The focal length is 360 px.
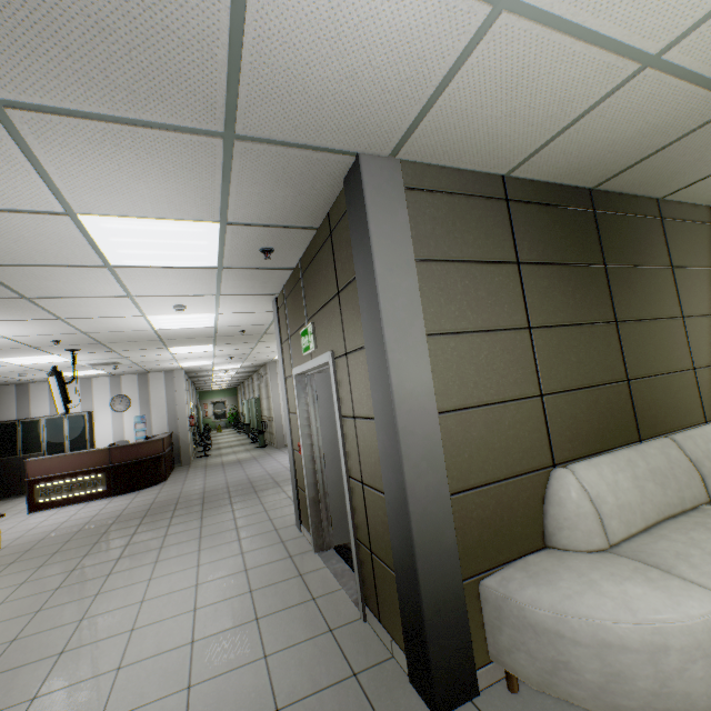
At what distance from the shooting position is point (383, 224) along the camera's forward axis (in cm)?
223

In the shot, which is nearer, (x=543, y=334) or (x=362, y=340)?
(x=362, y=340)

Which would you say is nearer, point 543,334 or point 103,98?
point 103,98

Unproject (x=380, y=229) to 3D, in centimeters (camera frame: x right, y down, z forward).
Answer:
(16, -79, 222)

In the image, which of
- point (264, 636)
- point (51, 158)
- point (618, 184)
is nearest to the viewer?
point (51, 158)

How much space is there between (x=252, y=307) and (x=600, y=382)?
15.0 feet

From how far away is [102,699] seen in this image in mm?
2367

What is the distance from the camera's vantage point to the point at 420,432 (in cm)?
213

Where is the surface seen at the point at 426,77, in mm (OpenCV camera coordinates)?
(346, -1366, 1745)

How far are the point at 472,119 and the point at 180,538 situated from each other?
19.9ft

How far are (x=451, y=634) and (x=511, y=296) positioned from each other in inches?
86.3

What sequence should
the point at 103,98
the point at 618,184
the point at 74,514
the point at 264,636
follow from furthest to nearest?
1. the point at 74,514
2. the point at 618,184
3. the point at 264,636
4. the point at 103,98

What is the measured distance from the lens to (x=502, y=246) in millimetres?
2639

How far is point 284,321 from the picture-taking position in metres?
4.80

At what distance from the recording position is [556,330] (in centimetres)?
273

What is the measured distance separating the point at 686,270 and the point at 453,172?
2.80 meters

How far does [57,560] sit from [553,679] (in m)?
6.18

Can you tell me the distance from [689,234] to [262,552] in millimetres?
5880

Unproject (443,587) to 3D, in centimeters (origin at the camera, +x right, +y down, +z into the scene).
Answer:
(51, 134, 205)

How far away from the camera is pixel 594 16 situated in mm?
1545

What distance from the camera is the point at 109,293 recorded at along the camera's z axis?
415cm

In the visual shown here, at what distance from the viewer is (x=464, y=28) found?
1524 mm

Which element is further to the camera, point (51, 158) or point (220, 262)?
point (220, 262)
